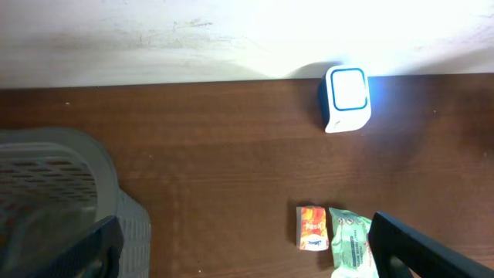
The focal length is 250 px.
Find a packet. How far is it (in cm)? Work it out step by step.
Position in the image: (312, 242)
Edge pixels: (312, 206), (312, 250)
Size in the image = 250 − 206 = 44 px
Physical size ≈ 7.8 cm
Depth = focal length × physical size / size in the image = 250 × 7.8 / 44 = 44.3 cm
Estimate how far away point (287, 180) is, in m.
0.520
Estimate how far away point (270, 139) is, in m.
0.550
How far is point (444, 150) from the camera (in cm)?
56.5
